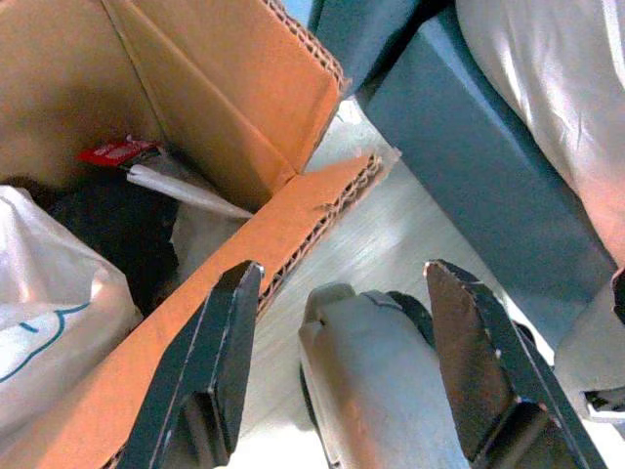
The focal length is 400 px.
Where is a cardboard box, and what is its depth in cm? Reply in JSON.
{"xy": [222, 78], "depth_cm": 25.2}
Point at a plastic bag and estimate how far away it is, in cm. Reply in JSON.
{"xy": [68, 312], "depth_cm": 23.1}
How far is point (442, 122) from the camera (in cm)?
52.3
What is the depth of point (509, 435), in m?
0.07
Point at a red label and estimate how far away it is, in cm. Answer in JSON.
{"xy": [111, 153], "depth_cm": 38.4}
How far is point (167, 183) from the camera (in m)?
0.37
